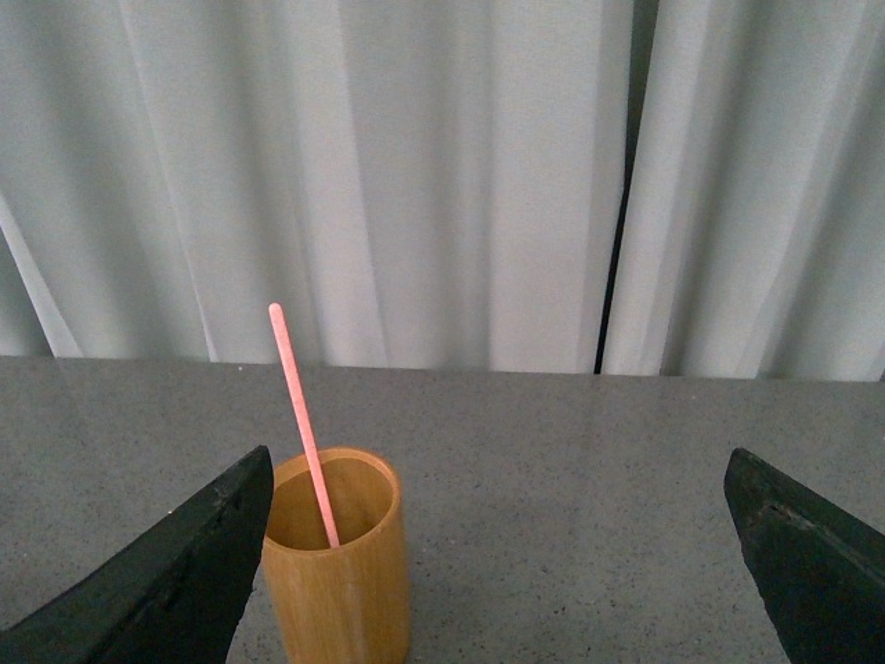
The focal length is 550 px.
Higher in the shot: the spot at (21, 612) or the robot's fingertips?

the robot's fingertips

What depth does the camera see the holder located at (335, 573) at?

about 10.4 inches

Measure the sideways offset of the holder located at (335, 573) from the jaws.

2.4 inches to the left

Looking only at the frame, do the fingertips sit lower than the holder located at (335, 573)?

no

